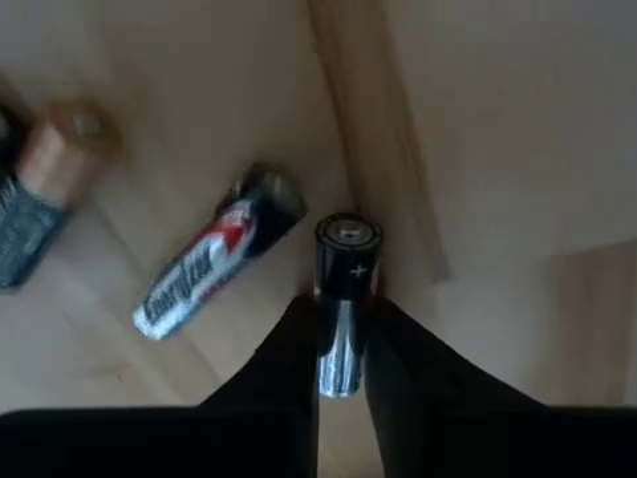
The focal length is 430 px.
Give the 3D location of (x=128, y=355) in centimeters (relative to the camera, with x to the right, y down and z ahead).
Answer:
(-6.2, 3.8, 13.7)

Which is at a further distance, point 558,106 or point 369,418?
point 369,418

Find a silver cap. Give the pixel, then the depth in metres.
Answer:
[339,304], 0.094 metres

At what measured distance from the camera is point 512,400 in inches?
2.37

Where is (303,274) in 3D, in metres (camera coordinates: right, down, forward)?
(-0.004, 0.009, 0.113)

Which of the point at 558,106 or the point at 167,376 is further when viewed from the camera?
the point at 167,376

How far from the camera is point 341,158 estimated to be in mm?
93

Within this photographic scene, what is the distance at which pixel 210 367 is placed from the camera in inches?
5.43

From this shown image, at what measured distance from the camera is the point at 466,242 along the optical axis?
0.104 metres

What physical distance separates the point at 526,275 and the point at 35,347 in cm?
15.1

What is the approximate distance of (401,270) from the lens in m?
0.110

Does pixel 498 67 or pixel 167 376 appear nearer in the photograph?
pixel 498 67

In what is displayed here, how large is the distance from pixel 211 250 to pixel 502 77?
69 mm

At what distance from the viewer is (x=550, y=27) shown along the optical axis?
0.250 ft

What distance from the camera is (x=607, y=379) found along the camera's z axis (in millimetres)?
130

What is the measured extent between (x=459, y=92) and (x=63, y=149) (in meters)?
0.079

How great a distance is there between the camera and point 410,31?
3.05 inches

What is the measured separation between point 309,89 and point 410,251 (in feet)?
0.151
